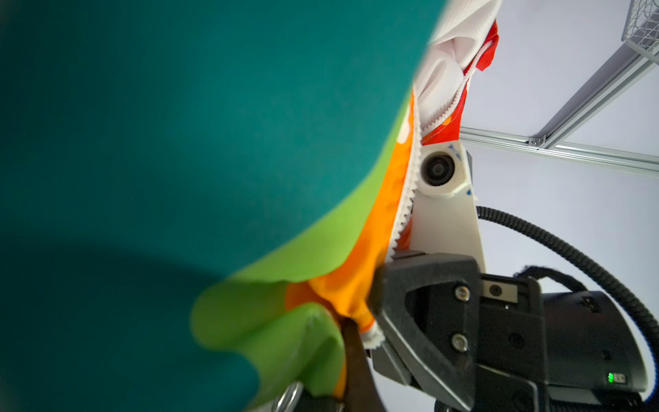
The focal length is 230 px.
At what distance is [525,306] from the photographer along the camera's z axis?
125mm

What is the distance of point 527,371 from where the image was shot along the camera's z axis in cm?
10.9

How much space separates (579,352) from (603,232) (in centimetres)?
78.4

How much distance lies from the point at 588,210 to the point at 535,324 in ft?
2.758

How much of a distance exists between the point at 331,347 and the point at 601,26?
27.26 inches

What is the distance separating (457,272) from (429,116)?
4.78 inches

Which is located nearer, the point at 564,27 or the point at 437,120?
the point at 437,120

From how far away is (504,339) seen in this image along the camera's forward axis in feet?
0.389

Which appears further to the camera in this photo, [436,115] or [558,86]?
[558,86]

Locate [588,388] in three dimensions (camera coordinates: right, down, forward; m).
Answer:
(0.171, 0.117, 0.156)

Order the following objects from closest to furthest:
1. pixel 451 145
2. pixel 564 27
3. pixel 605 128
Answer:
1. pixel 451 145
2. pixel 564 27
3. pixel 605 128

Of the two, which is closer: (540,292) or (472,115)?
(540,292)

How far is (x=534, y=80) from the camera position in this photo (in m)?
0.550

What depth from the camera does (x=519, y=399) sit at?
0.332 ft

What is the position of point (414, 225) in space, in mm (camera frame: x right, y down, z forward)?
(59, 15, 171)

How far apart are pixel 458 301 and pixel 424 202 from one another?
6.9cm

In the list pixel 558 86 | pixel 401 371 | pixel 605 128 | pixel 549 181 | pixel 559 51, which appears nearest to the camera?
pixel 401 371

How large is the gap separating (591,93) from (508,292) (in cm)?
68.8

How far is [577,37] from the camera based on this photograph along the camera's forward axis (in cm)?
44.9

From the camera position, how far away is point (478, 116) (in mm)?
712

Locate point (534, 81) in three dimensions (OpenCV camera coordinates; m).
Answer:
(0.483, -0.273, 0.555)

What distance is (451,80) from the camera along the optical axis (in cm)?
17.4

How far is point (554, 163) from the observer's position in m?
0.712
